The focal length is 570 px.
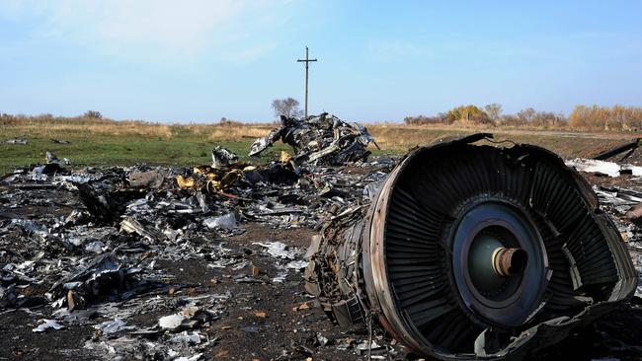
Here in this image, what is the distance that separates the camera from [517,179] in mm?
3875

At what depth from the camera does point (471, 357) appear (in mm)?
2949

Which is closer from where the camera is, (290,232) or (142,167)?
(290,232)

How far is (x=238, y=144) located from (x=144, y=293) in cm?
2517

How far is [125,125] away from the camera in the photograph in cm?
4219

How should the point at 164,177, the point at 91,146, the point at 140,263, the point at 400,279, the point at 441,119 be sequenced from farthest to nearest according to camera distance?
1. the point at 441,119
2. the point at 91,146
3. the point at 164,177
4. the point at 140,263
5. the point at 400,279

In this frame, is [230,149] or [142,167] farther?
[230,149]

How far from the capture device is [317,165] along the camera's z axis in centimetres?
1928

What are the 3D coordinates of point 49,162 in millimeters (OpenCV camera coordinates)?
(-8102, -546, 16969)

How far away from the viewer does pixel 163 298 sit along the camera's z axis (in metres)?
5.81

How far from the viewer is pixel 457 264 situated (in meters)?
3.38

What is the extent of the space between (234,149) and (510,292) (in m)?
24.4

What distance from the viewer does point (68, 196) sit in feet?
41.2

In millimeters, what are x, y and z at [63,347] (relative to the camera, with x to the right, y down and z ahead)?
(-2067, 1345, 4562)

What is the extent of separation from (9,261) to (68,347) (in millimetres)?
3379

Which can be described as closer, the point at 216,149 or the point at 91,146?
the point at 216,149

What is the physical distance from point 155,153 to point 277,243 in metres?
17.3

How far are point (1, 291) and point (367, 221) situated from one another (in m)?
4.47

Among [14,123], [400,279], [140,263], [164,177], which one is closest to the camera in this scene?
[400,279]

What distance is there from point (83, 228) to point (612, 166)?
491 inches

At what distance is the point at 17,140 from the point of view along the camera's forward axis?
26.0m

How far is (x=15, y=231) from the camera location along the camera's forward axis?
884 cm

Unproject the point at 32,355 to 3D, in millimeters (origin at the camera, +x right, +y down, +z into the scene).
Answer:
(-2246, 1363, 4414)
